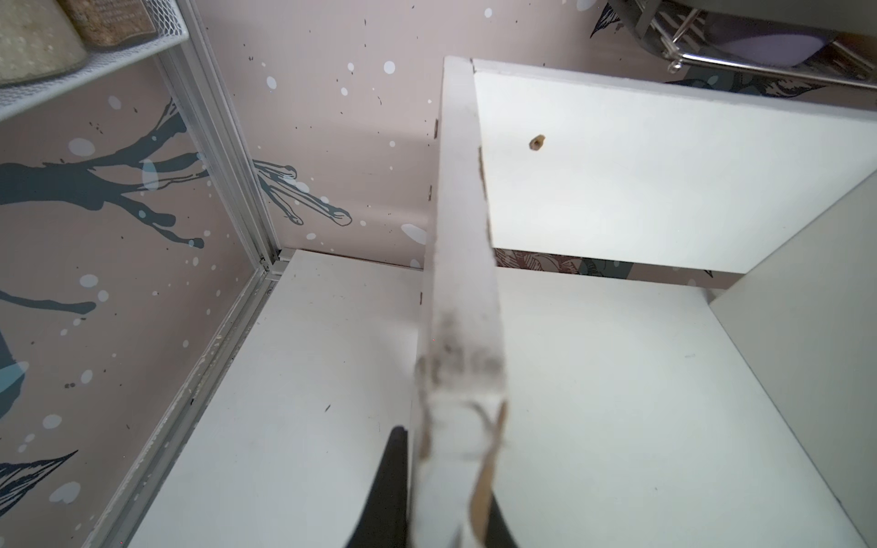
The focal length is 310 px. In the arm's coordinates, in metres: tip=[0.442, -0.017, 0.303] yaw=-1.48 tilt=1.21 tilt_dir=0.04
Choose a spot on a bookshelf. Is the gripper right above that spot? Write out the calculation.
Bookshelf: pixel (663, 166)
Where the gripper would land: (434, 441)
Offset right in the image ≈ 0.107 m
Offset up in the image ≈ 0.105 m
Image right, in the arm's axes = (cos(yaw), sin(yaw)) = (cos(-1.48), sin(-1.48)) = (0.091, -0.996)
Image up, in the arm's axes = (-sin(yaw), cos(yaw)) = (0.996, 0.091)
Move = offset right × image right + offset up × image up = 0.107 × (0.091, -0.996) + 0.105 × (0.996, 0.091) = (0.114, -0.097) m
New position = tip + move = (0.442, -0.017) + (0.114, -0.097) = (0.556, -0.114) m
Distance to move = √(0.114² + (-0.097)²) = 0.150 m
Lined up (within 0.02 m)? 0.150 ≥ 0.02, so no
